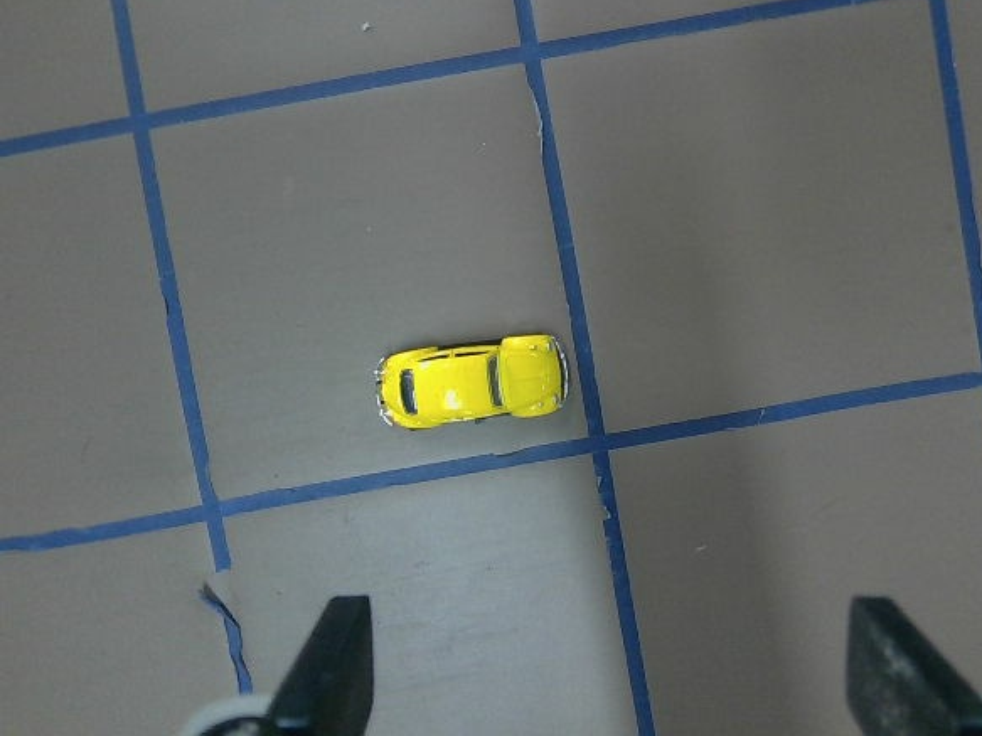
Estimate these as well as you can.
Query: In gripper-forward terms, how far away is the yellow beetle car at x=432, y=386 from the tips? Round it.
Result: 11 inches
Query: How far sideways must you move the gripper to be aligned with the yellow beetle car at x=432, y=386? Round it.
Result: left: 3 inches
